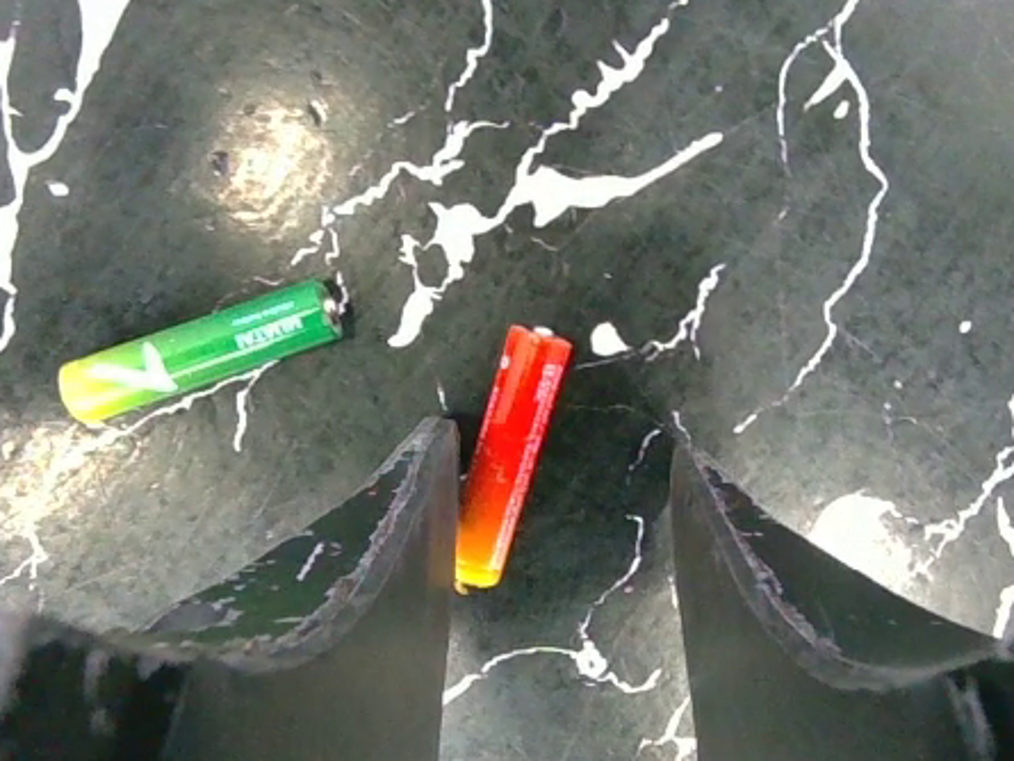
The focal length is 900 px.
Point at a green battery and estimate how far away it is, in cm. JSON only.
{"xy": [231, 340], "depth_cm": 13.9}
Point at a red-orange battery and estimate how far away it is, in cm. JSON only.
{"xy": [536, 356], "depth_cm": 14.6}
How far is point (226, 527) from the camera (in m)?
0.151
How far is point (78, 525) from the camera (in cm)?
14.9
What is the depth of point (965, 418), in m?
0.160
